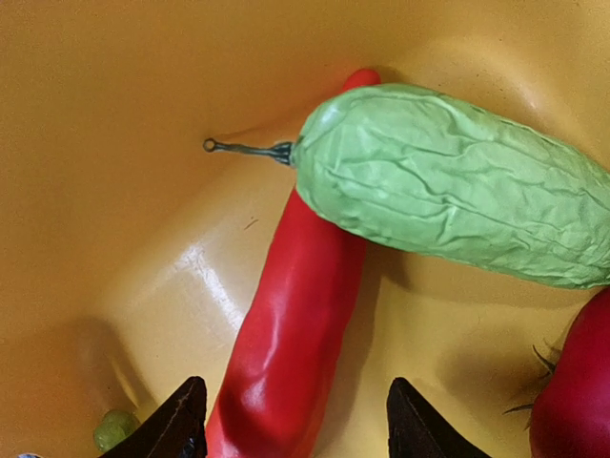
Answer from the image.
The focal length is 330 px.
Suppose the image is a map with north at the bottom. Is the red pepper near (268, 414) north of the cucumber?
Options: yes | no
yes
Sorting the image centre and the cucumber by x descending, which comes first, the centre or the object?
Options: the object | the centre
the object
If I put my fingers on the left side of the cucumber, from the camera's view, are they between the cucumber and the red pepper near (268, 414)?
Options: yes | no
yes
